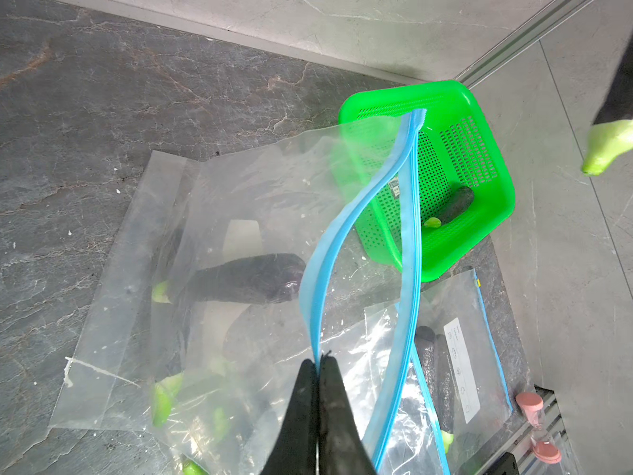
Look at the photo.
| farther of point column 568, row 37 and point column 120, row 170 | Point column 568, row 37 |
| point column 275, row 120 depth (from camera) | 40.6cm |
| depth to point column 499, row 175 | 52.0cm |
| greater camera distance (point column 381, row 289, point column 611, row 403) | Point column 611, row 403 |
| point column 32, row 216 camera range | 25.7cm |
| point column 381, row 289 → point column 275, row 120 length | 30.3cm |
